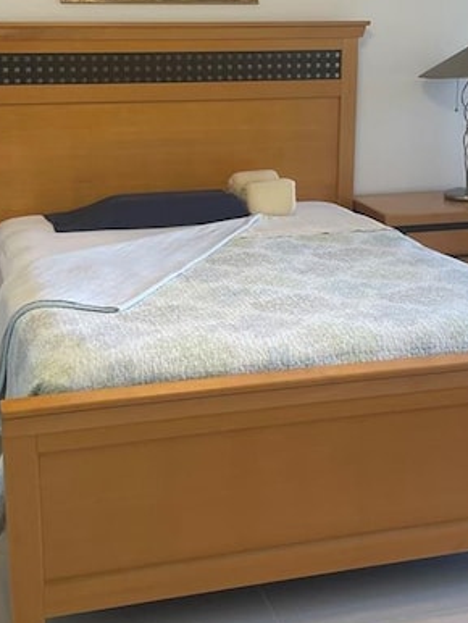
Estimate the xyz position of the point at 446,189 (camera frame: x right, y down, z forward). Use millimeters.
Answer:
(1003, -577, 4703)

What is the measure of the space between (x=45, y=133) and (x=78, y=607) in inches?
89.0

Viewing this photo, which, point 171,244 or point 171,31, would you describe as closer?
point 171,244

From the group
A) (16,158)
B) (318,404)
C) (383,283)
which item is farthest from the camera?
(16,158)

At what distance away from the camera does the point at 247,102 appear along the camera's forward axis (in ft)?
14.0

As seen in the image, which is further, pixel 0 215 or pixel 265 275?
pixel 0 215

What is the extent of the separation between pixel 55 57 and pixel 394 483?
2357mm

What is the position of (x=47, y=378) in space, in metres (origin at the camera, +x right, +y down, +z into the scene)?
(-0.42, 0.15, 2.31)

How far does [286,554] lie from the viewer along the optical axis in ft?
8.09

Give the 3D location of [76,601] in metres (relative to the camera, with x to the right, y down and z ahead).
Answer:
(-0.36, 0.65, 2.34)

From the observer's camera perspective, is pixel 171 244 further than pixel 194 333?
Yes

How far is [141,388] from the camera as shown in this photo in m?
2.29

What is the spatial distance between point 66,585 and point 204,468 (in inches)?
15.7

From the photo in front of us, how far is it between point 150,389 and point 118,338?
10.1 inches

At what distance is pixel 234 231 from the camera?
364cm

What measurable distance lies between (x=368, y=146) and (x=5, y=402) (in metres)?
2.78

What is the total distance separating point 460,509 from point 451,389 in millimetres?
328

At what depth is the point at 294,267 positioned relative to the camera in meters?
3.25

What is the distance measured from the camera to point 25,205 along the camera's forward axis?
4.14 m

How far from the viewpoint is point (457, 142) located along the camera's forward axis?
469 centimetres

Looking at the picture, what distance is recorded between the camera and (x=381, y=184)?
465 cm

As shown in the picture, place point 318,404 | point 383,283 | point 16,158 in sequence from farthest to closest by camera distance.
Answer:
point 16,158 > point 383,283 > point 318,404

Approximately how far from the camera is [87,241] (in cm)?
361
